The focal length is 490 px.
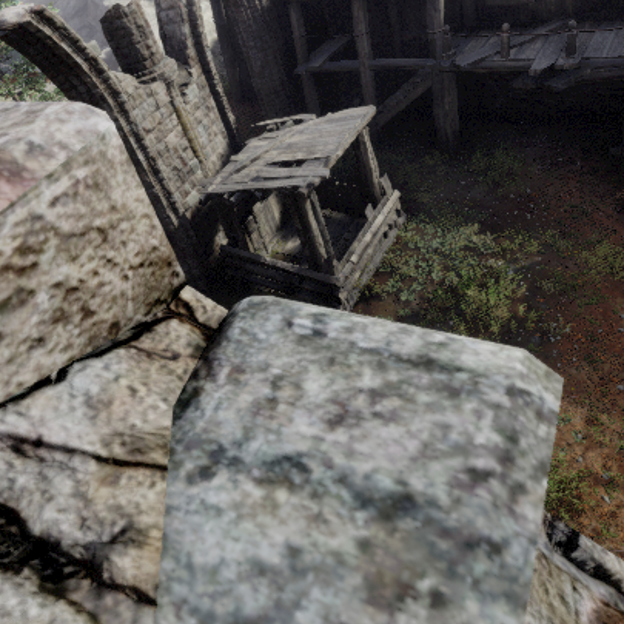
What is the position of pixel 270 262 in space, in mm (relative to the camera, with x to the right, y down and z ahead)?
(-931, -1164, 11193)

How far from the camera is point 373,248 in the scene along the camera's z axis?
11620 mm

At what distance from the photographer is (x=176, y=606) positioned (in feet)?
2.38

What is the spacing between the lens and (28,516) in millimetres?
739

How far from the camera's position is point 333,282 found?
10362 millimetres

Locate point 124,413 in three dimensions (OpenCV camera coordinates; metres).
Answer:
(-0.33, 0.17, 0.90)

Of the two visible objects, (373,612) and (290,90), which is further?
(290,90)

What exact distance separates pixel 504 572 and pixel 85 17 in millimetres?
35838

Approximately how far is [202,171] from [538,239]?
27.9 feet

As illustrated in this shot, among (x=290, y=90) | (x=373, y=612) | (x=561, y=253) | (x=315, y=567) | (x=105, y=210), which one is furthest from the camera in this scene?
(x=290, y=90)

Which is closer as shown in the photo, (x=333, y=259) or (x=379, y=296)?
(x=333, y=259)

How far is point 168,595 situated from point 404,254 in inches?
462

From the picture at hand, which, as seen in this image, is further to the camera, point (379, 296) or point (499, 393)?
point (379, 296)

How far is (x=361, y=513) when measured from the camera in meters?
0.73

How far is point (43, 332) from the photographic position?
863mm

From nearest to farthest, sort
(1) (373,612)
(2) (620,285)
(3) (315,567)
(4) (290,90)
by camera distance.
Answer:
(1) (373,612)
(3) (315,567)
(2) (620,285)
(4) (290,90)

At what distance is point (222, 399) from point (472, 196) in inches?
522

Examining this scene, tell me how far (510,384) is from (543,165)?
565 inches

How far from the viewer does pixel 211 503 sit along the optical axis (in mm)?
805

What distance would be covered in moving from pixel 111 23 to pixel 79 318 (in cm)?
1139

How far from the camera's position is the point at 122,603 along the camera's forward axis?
2.35ft

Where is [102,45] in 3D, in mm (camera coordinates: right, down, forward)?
(-12044, -15408, 27286)

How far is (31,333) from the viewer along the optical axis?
0.85 m
